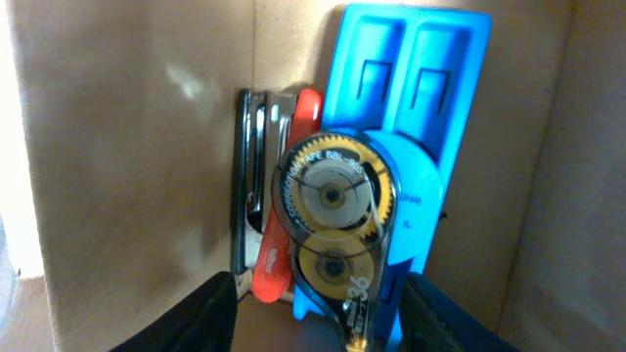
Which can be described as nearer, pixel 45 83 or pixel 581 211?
pixel 45 83

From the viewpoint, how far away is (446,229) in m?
0.144

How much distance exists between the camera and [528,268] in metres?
0.136

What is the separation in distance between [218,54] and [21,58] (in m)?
0.068

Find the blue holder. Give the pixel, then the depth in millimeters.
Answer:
(421, 59), 116 millimeters

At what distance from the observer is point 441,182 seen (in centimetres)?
11.4

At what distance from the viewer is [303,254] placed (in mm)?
121

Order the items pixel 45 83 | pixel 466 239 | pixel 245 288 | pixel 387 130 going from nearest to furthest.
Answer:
1. pixel 45 83
2. pixel 387 130
3. pixel 466 239
4. pixel 245 288

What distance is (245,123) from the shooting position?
0.143 m

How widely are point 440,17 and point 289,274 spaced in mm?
122

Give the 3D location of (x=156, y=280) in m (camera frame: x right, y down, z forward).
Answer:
(-0.060, 0.039, 0.119)

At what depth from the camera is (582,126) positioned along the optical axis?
12.0 centimetres

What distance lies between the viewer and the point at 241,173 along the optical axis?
15.0 centimetres

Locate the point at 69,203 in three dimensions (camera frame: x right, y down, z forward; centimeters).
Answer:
(-6.3, 0.7, 8.1)

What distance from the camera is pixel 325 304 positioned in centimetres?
12.2

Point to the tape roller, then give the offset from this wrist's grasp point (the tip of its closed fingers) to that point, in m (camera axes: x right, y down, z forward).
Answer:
[337,225], offset (0.009, -0.016, 0.018)

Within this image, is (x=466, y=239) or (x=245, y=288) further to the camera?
(x=245, y=288)

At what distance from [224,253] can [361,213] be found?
84 mm

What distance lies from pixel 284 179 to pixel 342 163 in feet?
0.076
